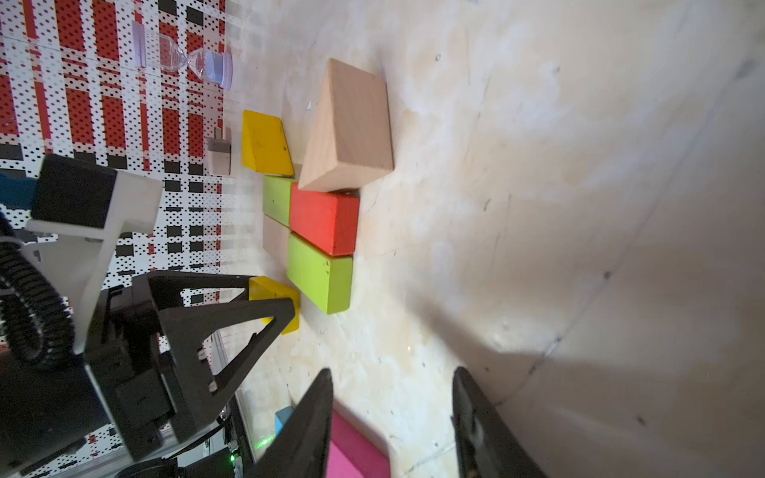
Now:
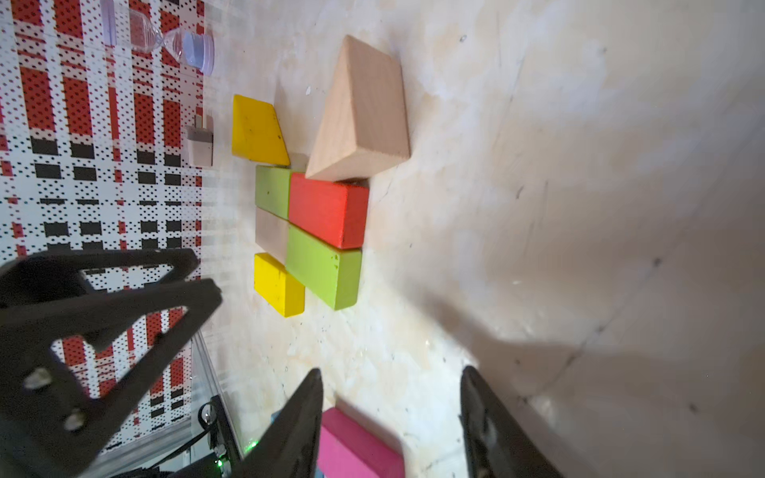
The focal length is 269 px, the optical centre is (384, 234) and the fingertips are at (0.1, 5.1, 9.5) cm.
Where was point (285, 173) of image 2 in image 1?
[287, 183]
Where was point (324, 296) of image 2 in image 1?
[317, 301]
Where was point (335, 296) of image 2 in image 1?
[327, 300]
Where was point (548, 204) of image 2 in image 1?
[512, 217]
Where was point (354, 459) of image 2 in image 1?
[344, 460]
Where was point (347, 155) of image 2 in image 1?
[330, 169]
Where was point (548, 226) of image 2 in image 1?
[511, 237]
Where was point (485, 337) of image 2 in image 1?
[461, 343]
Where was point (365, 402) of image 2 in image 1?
[356, 404]
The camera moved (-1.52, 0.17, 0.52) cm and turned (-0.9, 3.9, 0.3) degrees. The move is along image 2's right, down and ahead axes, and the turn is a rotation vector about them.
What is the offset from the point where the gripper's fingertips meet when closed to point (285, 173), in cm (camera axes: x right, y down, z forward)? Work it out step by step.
Same point in image 1: (287, 183)
Lens distortion: small
Corrected for the turn = (287, 183) rotated by (0.9, -3.9, -0.3) degrees = (265, 178)
Shift in x = 265 - 285 = -20 px
Pixels from centre = 265 - 384 = -119 px
Depth = (focal length * move right - pixels from centre * move ahead) / shift = (269 * (-1.52) - (-119) * 0.52) / (-20) = (-408.88 - (-61.88)) / (-20) = -347 / (-20) = 17.4 cm
Right of the camera: about -6.4 cm
Down from the camera: about -3.7 cm
Offset = (right, down, depth) - fingertips = (-6.4, -3.7, 17.4) - (0.1, 5.1, 9.5) = (-6.5, -8.8, 7.9) cm
Would the fingertips close on that exact spot? no
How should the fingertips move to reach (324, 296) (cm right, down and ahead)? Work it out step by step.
Same point in image 1: (317, 301)
Lens distortion: small
Corrected for the turn = (317, 301) rotated by (0.9, -3.9, -0.3) degrees = (298, 298)
Shift in x = 298 - 324 = -26 px
Pixels from centre = 298 - 384 = -86 px
Depth = (focal length * move right - pixels from centre * move ahead) / shift = (269 * (-1.52) - (-86) * 0.52) / (-26) = (-408.88 - (-44.72)) / (-26) = -364.16 / (-26) = 14.0 cm
Right of the camera: about -3.1 cm
Down from the camera: about 3.0 cm
Offset = (right, down, depth) - fingertips = (-3.1, 3.0, 14.0) - (0.1, 5.1, 9.5) = (-3.2, -2.1, 4.5) cm
Would the fingertips close on that exact spot? no
